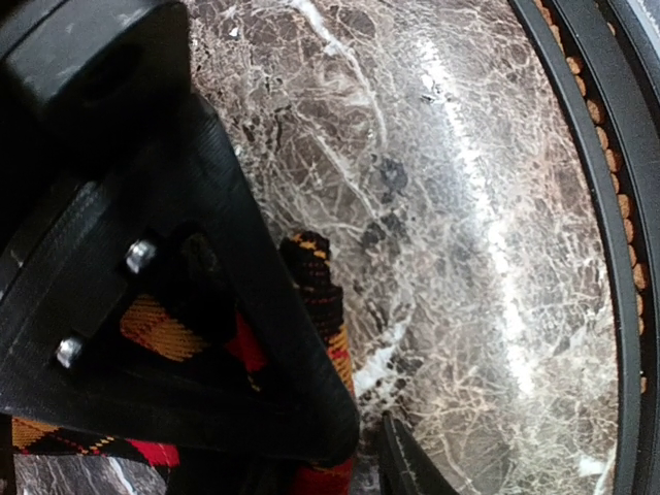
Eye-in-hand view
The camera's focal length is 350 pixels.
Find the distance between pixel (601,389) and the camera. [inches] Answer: ~3.3in
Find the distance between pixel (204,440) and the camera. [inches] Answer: ~2.4in
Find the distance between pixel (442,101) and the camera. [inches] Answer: ~3.8in
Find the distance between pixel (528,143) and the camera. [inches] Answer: ~3.6in
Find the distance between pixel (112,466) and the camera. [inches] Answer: ~4.7in
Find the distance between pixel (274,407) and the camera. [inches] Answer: ~2.8in
